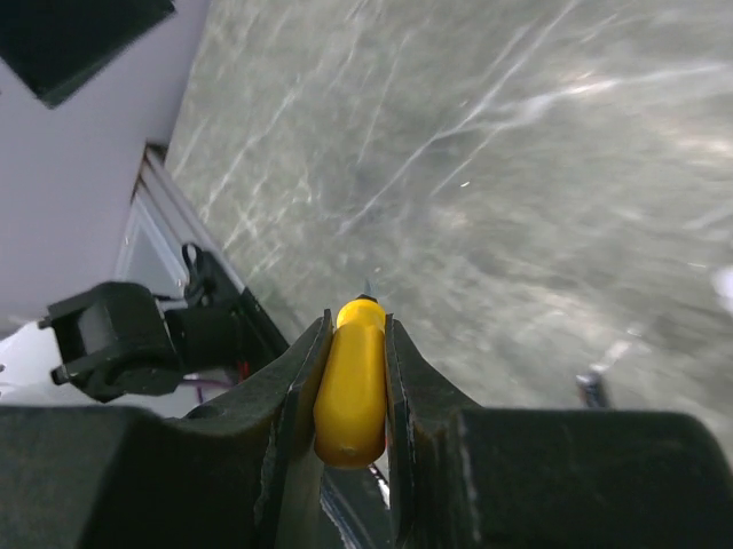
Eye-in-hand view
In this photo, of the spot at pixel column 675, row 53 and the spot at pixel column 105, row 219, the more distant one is the spot at pixel column 105, row 219.
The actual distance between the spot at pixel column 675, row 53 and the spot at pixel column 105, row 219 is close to 64.7 centimeters.
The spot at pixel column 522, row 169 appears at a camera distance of 25.3 centimeters.
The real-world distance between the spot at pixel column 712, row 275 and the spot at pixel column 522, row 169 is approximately 10.5 centimeters.
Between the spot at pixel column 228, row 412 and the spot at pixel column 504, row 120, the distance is 23.7 centimeters.
